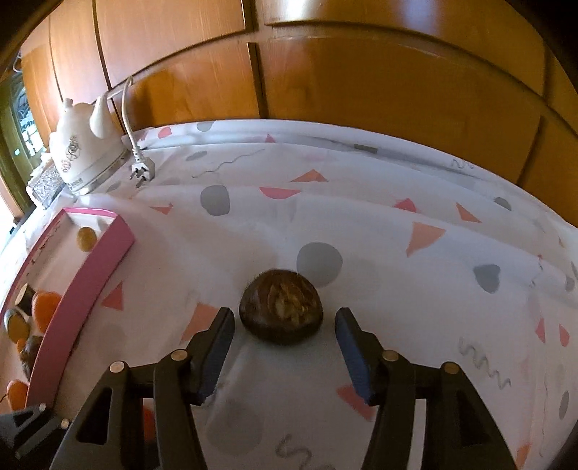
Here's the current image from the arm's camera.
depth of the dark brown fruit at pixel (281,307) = 11 centimetres.
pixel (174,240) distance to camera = 17 centimetres.
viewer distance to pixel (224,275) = 15 centimetres.
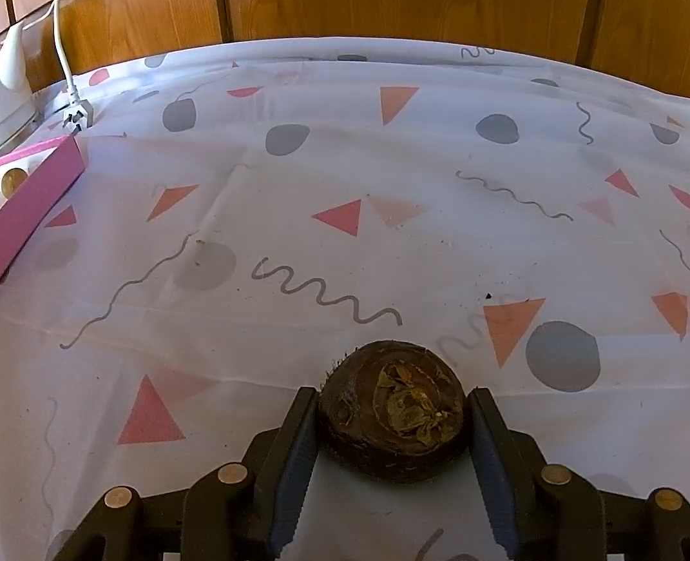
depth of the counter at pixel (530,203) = 19 centimetres.
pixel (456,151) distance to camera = 23 centimetres.
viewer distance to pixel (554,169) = 21 centimetres.
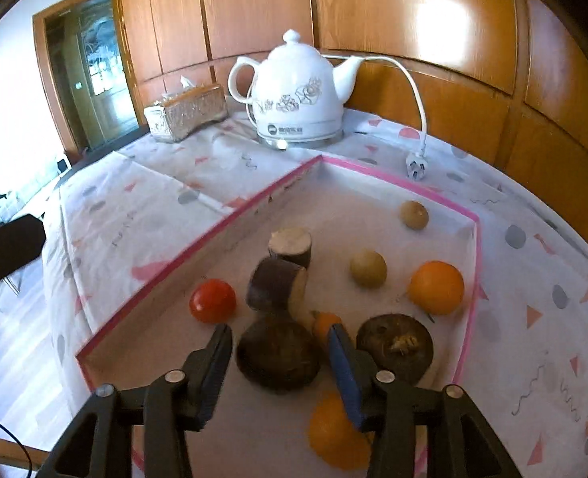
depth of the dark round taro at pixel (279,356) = 10 centimetres.
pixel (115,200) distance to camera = 30 centimetres.
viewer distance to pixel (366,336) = 12 centimetres.
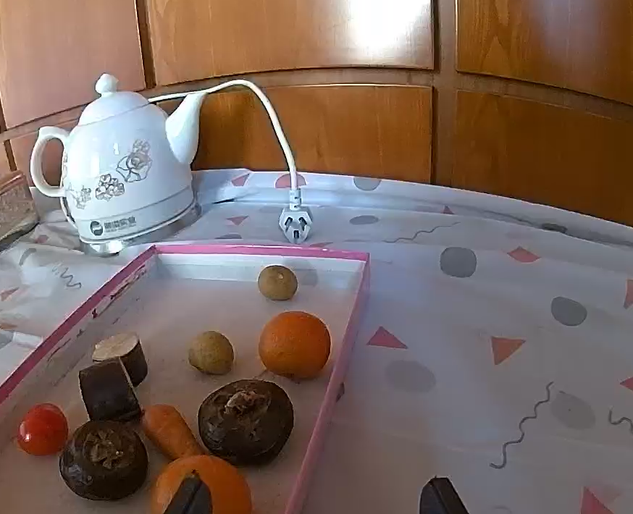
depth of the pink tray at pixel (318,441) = 18 centimetres.
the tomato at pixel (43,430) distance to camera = 19 centimetres.
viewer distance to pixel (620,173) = 42 centimetres.
